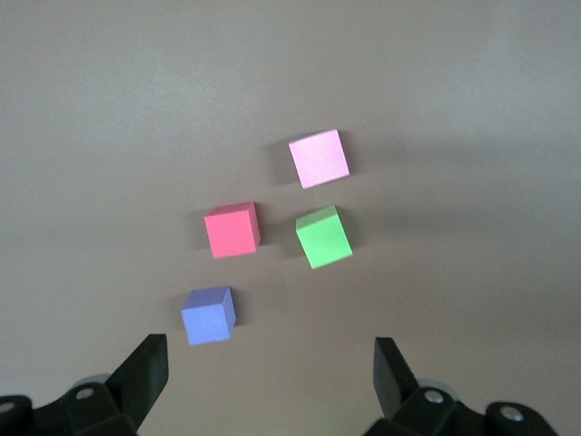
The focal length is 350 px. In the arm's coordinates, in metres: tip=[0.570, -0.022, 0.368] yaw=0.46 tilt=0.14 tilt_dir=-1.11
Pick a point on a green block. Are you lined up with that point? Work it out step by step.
Green block: at (320, 229)
Going straight down, the gripper lands at: (286, 206)
Gap right in the picture ≈ 0.046 m
Gap up in the picture ≈ -0.020 m
Picture right, in the arm's axes = (cos(yaw), sin(yaw)) = (cos(0.46), sin(0.46)) = (0.896, 0.444)
Picture up, in the arm's axes = (-sin(yaw), cos(yaw)) = (-0.444, 0.896)
Move = gap right × picture right + gap up × picture up = 0.046 × (0.896, 0.444) + (-0.020) × (-0.444, 0.896) = (0.050, 0.003) m
New position = tip + move = (0.570, -0.022) + (0.050, 0.003) = (0.620, -0.019) m
Distance to move = √(0.050² + 0.003²) = 0.050 m
Lined up (within 0.02 m)? 0.050 ≥ 0.02, so no
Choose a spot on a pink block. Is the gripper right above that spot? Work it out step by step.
Pink block: at (318, 153)
Going straight down, the gripper lands at: (286, 206)
Gap right in the picture ≈ 0.043 m
Gap up in the picture ≈ 0.080 m
Picture right, in the arm's axes = (cos(yaw), sin(yaw)) = (cos(0.46), sin(0.46)) = (0.896, 0.444)
Picture up, in the arm's axes = (-sin(yaw), cos(yaw)) = (-0.444, 0.896)
Move = gap right × picture right + gap up × picture up = 0.043 × (0.896, 0.444) + 0.080 × (-0.444, 0.896) = (0.003, 0.091) m
New position = tip + move = (0.570, -0.022) + (0.003, 0.091) = (0.573, 0.069) m
Distance to move = √(0.003² + 0.091²) = 0.091 m
Lined up (within 0.02 m)? 0.091 ≥ 0.02, so no
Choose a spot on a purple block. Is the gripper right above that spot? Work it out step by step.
Purple block: at (209, 315)
Going straight down, the gripper lands at: (286, 206)
Gap right in the picture ≈ -0.113 m
Gap up in the picture ≈ -0.147 m
Picture right, in the arm's axes = (cos(yaw), sin(yaw)) = (cos(0.46), sin(0.46)) = (0.896, 0.444)
Picture up, in the arm's axes = (-sin(yaw), cos(yaw)) = (-0.444, 0.896)
Move = gap right × picture right + gap up × picture up = -0.113 × (0.896, 0.444) + (-0.147) × (-0.444, 0.896) = (-0.036, -0.182) m
New position = tip + move = (0.570, -0.022) + (-0.036, -0.182) = (0.534, -0.204) m
Distance to move = √((-0.036)² + (-0.182)²) = 0.186 m
Lined up (within 0.02 m)? 0.186 ≥ 0.02, so no
